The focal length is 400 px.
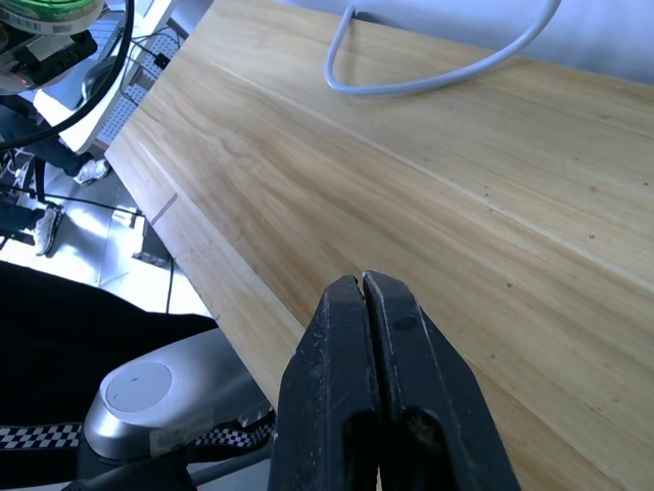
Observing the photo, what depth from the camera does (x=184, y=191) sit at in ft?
1.348

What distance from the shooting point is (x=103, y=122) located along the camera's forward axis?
750mm

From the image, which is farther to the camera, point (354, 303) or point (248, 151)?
point (248, 151)

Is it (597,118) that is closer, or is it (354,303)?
(354,303)

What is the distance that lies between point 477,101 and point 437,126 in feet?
0.094

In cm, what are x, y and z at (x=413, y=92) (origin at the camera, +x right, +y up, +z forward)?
(6.3, 10.8, 28.5)

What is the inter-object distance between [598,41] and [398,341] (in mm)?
275

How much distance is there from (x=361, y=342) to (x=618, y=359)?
0.503 ft

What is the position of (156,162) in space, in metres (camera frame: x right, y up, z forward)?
(-0.202, 0.096, 0.473)

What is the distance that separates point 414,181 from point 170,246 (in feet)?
0.836

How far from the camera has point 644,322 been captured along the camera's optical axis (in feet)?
0.537

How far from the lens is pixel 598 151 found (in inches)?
8.01

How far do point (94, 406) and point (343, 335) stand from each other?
0.376 m

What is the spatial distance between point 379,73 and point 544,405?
0.841ft

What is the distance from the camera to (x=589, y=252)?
18.5 centimetres

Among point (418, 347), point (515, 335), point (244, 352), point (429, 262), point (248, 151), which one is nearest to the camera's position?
point (418, 347)

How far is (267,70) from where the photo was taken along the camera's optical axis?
41.1cm

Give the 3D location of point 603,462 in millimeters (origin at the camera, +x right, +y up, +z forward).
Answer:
(109, -86, 153)

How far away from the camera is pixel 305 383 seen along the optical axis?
2.46 inches

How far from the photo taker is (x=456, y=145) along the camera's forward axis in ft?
0.810

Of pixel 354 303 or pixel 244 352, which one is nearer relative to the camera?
pixel 354 303

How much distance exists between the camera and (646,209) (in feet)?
0.595

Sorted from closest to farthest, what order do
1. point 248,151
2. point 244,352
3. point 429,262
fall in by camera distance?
point 429,262, point 244,352, point 248,151
